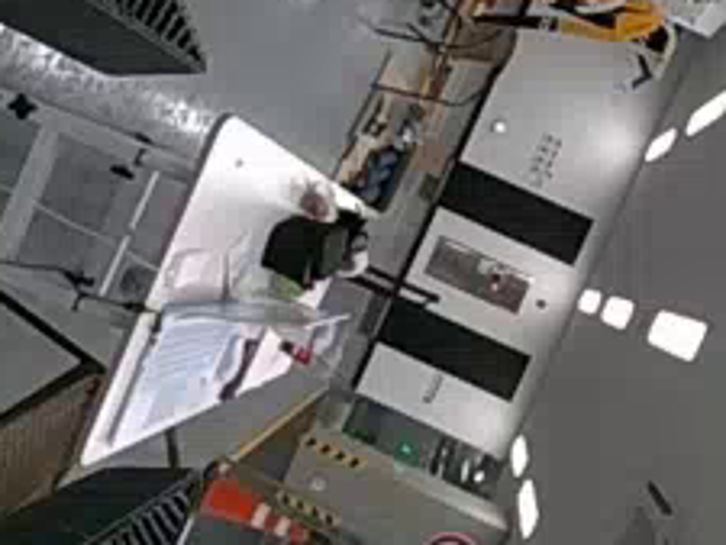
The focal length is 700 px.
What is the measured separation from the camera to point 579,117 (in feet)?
30.513

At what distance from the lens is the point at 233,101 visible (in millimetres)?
2889

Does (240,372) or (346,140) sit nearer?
(240,372)

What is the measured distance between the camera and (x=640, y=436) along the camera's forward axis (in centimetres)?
473.8

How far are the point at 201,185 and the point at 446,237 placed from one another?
8.622m

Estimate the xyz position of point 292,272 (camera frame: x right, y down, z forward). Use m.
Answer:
(-0.149, 0.000, 1.557)

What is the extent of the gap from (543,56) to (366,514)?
6.300 metres

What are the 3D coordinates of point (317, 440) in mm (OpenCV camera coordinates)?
(-490, 1911, 8091)

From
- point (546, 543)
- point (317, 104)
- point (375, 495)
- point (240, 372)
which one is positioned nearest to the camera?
point (240, 372)

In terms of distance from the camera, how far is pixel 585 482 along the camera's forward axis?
5505mm

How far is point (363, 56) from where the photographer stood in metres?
4.085

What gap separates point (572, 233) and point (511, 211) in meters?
0.901

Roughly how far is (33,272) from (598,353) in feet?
21.738

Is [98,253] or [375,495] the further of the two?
[375,495]

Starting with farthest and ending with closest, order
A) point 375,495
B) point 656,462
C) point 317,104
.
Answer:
point 375,495 → point 656,462 → point 317,104

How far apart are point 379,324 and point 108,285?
7414 millimetres

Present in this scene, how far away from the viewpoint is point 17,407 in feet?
4.957

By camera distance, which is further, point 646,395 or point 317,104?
point 646,395

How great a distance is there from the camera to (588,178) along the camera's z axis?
30.379 feet

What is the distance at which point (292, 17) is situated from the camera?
3.057 metres

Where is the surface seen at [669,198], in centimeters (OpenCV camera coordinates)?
(320.6, -78.1, 695.9)

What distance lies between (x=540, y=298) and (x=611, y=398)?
3614 millimetres

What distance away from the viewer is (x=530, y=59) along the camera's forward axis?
30.451ft
